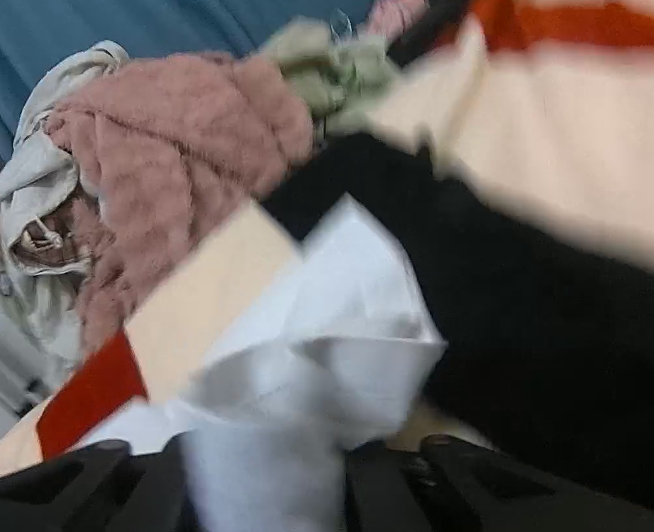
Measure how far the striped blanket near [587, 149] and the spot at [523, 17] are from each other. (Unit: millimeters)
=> 174
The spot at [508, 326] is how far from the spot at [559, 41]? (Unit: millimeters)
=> 198
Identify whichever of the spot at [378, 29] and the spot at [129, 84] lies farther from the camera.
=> spot at [378, 29]
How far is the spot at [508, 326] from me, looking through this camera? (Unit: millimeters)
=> 140
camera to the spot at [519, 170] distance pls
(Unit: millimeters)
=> 191
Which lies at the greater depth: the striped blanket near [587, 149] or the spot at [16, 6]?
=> spot at [16, 6]
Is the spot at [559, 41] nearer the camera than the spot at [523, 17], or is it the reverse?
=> spot at [559, 41]
